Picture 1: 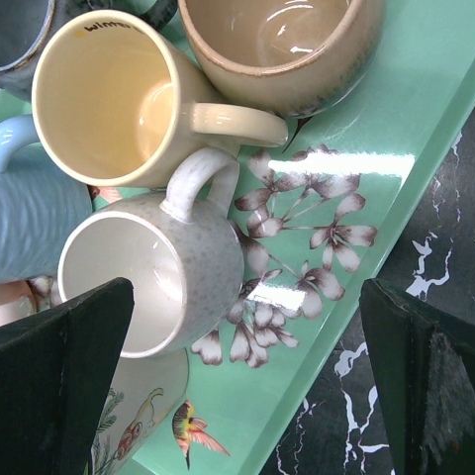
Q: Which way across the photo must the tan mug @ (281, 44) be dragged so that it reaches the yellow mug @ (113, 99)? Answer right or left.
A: left
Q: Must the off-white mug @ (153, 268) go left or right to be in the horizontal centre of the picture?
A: right
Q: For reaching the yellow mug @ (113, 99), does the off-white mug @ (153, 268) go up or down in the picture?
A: up
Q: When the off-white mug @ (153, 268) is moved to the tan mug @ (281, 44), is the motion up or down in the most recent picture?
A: up
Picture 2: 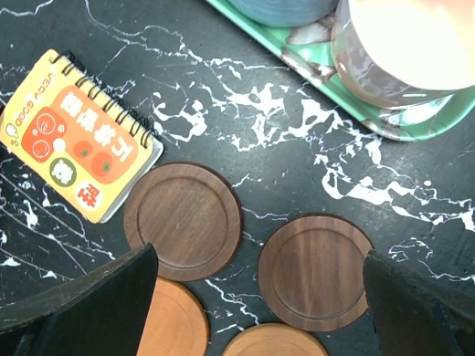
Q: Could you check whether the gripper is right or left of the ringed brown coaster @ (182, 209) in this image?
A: right
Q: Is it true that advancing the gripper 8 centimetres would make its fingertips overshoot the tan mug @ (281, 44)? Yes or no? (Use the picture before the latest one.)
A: no
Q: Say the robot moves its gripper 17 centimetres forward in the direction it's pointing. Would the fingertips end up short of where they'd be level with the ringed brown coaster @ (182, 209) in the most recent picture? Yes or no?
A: no
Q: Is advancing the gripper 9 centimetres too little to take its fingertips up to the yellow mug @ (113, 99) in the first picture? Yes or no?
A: yes
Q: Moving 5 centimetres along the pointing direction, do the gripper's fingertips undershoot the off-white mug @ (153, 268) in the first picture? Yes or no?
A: yes
